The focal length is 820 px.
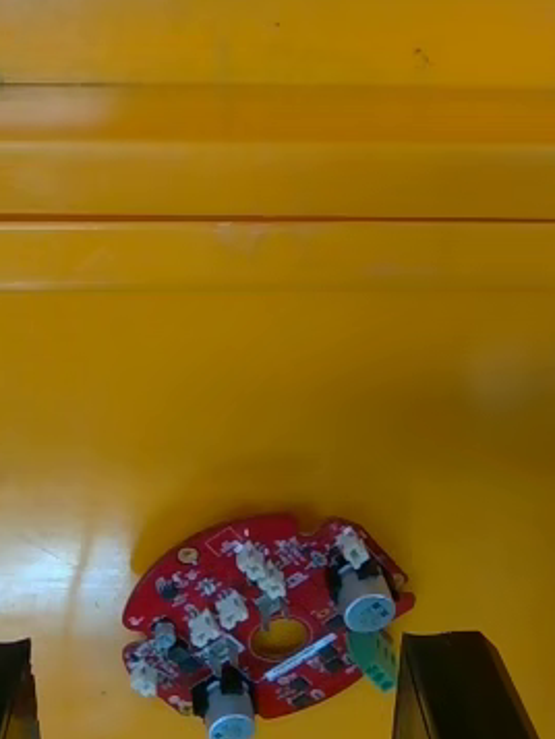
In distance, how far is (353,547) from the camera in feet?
0.827

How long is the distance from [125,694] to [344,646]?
0.079m

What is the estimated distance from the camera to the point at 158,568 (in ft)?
0.824

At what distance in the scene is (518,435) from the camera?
261mm

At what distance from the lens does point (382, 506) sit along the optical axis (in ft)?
0.878

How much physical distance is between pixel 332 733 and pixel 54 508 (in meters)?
0.134

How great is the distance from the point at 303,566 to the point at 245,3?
16.6cm

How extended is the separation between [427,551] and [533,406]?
2.35 inches

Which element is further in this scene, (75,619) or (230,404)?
(75,619)

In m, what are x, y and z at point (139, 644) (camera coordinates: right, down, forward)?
(-0.044, 0.088, 0.269)

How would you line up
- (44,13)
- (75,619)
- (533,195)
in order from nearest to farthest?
(533,195), (44,13), (75,619)

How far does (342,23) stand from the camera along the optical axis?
20.5 cm

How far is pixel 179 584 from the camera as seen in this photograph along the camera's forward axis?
255 millimetres

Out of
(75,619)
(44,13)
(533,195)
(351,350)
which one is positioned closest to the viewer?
(533,195)

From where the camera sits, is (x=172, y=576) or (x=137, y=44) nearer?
(x=137, y=44)

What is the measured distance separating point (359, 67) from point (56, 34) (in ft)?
0.261

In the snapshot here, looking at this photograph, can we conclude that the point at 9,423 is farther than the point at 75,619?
No

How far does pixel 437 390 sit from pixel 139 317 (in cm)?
9.2

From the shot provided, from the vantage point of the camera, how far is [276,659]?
11.08 inches

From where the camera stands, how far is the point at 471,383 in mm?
252

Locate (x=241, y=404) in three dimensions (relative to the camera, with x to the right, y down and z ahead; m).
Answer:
(-0.011, 0.010, 0.248)

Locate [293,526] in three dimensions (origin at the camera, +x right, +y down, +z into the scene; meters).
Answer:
(0.004, 0.047, 0.251)

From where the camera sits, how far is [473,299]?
240mm
